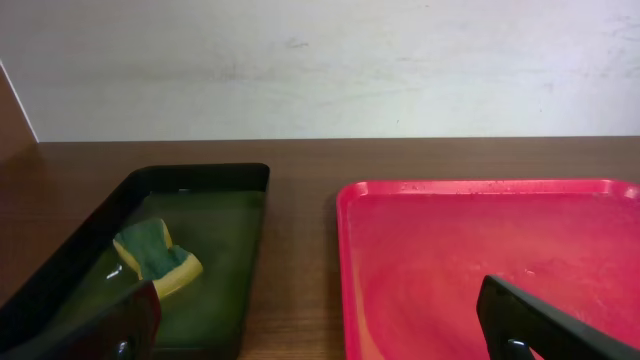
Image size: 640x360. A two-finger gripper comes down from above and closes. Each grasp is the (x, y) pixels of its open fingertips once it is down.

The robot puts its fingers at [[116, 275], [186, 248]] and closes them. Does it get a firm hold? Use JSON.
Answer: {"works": true}

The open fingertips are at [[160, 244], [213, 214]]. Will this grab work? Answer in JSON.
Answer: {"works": false, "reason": "finger_hits_object"}

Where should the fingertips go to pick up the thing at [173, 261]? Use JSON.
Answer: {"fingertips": [[125, 280], [186, 246]]}

